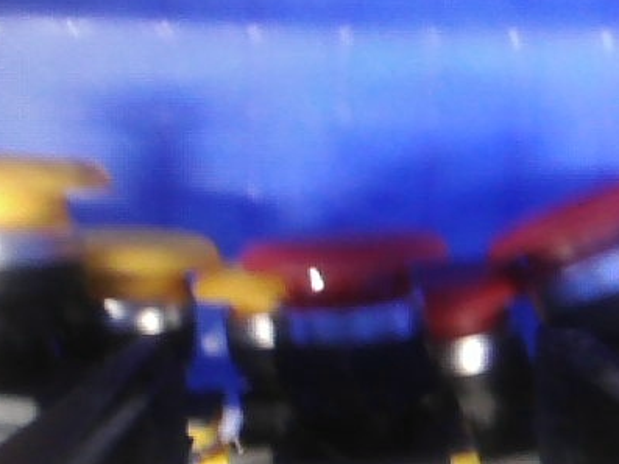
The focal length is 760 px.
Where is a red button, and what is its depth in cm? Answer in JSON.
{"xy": [577, 228], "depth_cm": 14.2}
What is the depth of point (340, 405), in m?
0.14
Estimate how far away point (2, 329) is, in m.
0.13
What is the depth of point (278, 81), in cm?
19.1
